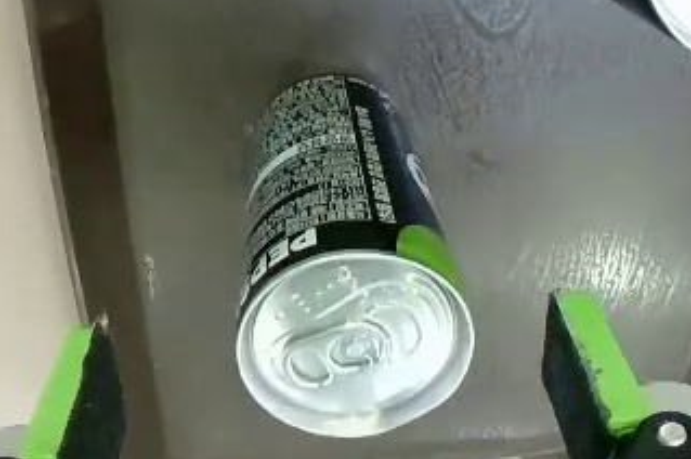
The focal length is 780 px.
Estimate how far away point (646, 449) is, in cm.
9.2
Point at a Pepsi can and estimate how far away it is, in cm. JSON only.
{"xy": [351, 258], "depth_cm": 15.5}
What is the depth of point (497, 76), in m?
0.270
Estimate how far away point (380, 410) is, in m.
0.170
